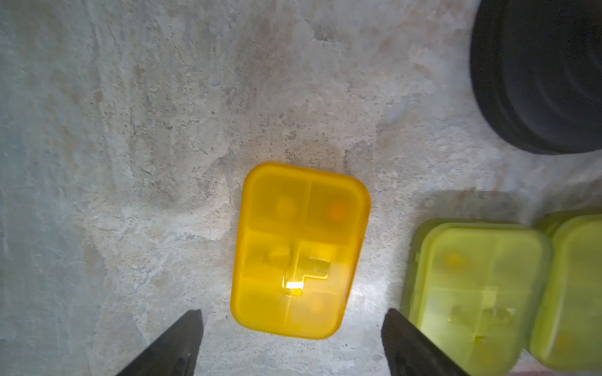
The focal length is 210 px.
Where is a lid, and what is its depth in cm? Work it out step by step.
Location: (304, 208)
Edge pixels: (282, 334), (311, 169)
Span in the image = √((311 − 282)² + (334 − 169)²) = 168 px
Real span ≈ 9.4 cm
Depth = focal length × real span / span in the image = 210 × 9.4 / 168 = 11.8 cm
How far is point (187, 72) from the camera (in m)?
0.114
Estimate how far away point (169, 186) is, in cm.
12.8
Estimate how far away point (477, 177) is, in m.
0.126
